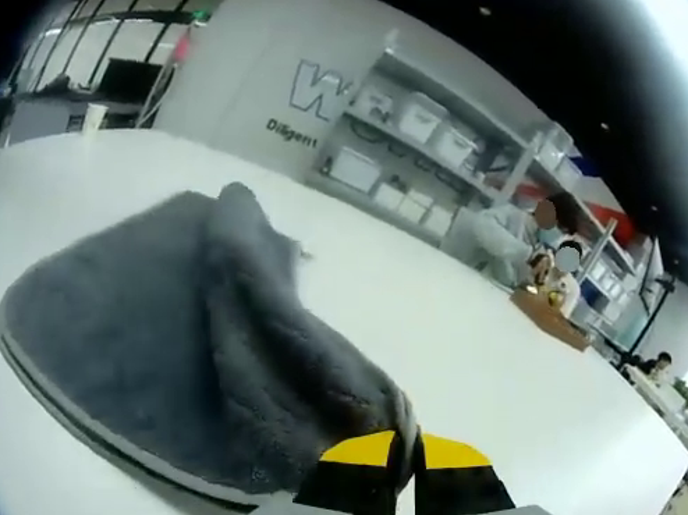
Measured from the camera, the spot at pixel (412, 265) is 72.3 cm away.
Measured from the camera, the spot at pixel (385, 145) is 262.7 cm away.
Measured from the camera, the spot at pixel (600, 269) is 258.6 cm away.
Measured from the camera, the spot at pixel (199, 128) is 233.4 cm away.
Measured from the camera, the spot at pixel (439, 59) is 232.9 cm away.
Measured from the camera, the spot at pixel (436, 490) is 6.0 cm away.
